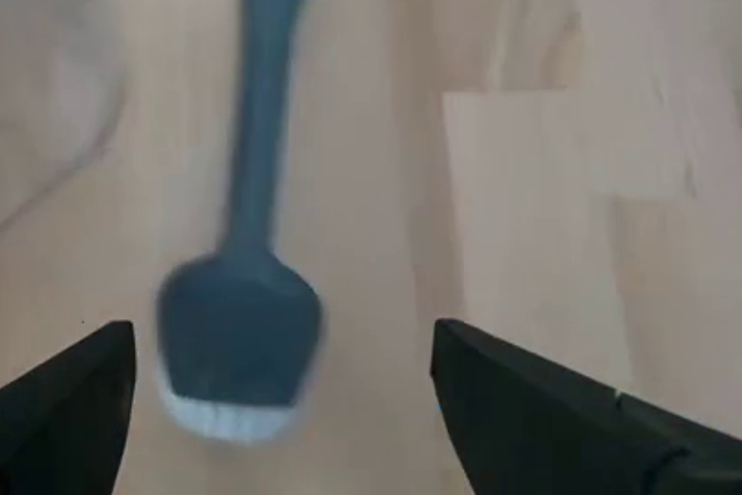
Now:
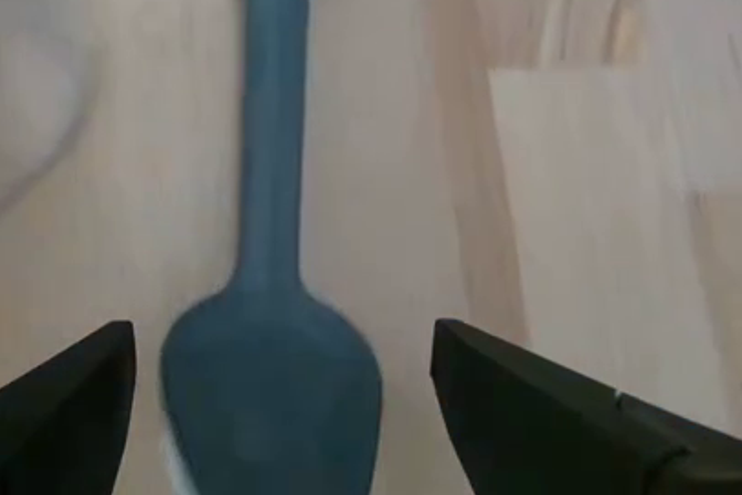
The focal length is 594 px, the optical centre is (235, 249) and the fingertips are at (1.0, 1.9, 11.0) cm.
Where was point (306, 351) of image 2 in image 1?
[271, 305]
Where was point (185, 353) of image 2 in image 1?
[178, 300]
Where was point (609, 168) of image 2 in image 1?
[542, 175]
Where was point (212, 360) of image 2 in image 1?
[199, 311]
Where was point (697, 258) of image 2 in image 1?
[614, 251]
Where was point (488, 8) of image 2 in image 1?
[447, 41]
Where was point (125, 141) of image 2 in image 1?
[143, 142]
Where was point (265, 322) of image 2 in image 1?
[241, 278]
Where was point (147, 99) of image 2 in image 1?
[162, 107]
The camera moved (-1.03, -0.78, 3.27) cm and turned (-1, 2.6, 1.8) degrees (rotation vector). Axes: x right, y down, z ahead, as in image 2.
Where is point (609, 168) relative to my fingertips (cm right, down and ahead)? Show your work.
Same point in image 1: (542, 175)
Lens distortion: small
Without the rotation = (542, 175) rotated by (1, -2.6, -1.8) degrees = (507, 157)
Disparity in x = 507 - 609 = -102 px
Pixels from centre = 507 - 235 = 272 px
Depth = (focal length × move right - pixels from centre × move ahead) / disparity = (594 × (-1.03) - 272 × 3.27) / (-102) = (-611.82 - 889.44) / (-102) = -1501.26 / (-102) = 14.7 cm
Right of the camera = (x - centre x) × depth / focal length = (609 - 235) × 14.7 / 594 = 9.3 cm
Down from the camera = (y - centre y) × depth / focal length = (168 - 249) × 14.7 / 594 = -2.0 cm
Offset = (right, down, depth) - fingertips = (9.3, -2.0, 14.7) - (1.0, 1.9, 11.0) = (8.3, -3.9, 3.7) cm
If I closed now, would that point be between the fingertips? no
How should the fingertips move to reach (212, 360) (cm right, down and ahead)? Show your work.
Same point in image 1: (199, 311)
Lens distortion: small
Without the rotation = (199, 311) rotated by (1, -2.6, -1.8) degrees = (174, 302)
Disparity in y = 302 - 360 = -58 px
Pixels from centre = 302 - 249 = 53 px
Depth = (focal length × move down - pixels from centre × move ahead) / disparity = (594 × (-0.78) - 53 × 3.27) / (-58) = (-463.32 - 173.31) / (-58) = -636.63 / (-58) = 11.0 cm
Right of the camera = (x - centre x) × depth / focal length = (212 - 235) × 11.0 / 594 = -0.4 cm
Down from the camera = (y - centre y) × depth / focal length = (360 - 249) × 11.0 / 594 = 2.1 cm
Offset = (right, down, depth) - fingertips = (-0.4, 2.1, 11.0) - (1.0, 1.9, 11.0) = (-1.4, 0.2, 0.0) cm
If I closed now, would that point be between the fingertips? yes
